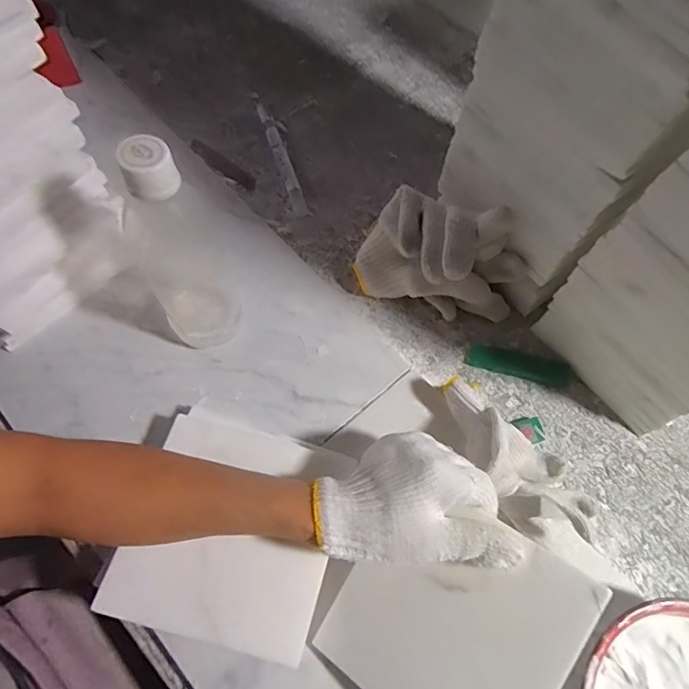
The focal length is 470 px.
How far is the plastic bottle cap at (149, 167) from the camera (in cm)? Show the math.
Opposite edges: (135, 134), (163, 201)
Actual size parallel to the image plane ≈ 4.3 cm
Apparent size = √((163 − 135)² + (201 − 134)²) = 73 px
Distance = focal length × actual size ÷ apparent size = 470 × 4.3 ÷ 73 = 27.7 cm
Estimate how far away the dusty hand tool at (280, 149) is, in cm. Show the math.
Opposite edges: (258, 95), (300, 218)
Actual size parallel to the image plane ≈ 15.6 cm
Apparent size = √((300 − 258)² + (218 − 95)²) = 130 px
Distance = focal length × actual size ÷ apparent size = 470 × 15.6 ÷ 130 = 56.4 cm
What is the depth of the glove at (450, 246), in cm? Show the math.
Opposite edges: (364, 240), (525, 277)
Actual size parallel to the image plane ≈ 16.2 cm
Apparent size = √((525 − 364)² + (277 − 240)²) = 165 px
Distance = focal length × actual size ÷ apparent size = 470 × 16.2 ÷ 165 = 46.1 cm
